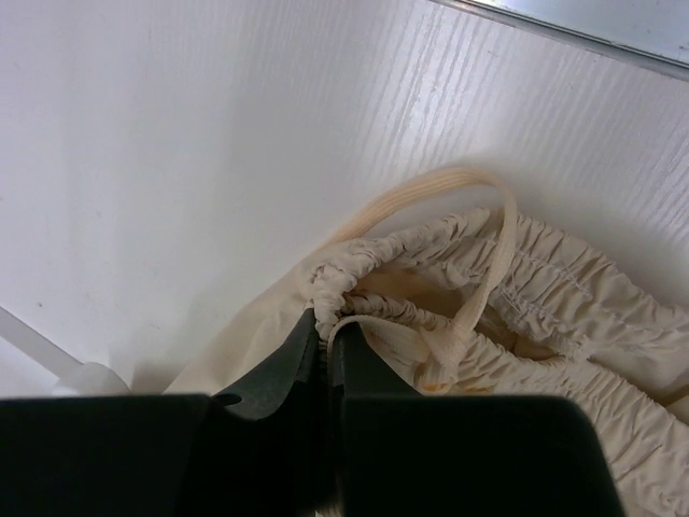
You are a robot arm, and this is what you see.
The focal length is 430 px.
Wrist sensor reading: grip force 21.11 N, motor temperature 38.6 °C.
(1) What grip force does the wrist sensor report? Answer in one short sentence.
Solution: The wrist sensor reports a grip force of 21.11 N.
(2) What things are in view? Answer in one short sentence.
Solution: A beige garment with a gathered waistband and a drawstring, a white surface, a metal strip and black gripper fingers are in view.
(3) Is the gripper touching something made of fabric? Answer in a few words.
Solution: Yes, it is.
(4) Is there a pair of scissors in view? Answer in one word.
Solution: No
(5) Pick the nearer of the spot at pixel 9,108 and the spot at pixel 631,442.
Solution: The spot at pixel 631,442
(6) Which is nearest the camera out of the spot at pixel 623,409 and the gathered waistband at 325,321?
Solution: The gathered waistband at 325,321
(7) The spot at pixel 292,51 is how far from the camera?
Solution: 18.2 cm
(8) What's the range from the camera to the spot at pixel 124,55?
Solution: 21.5 cm
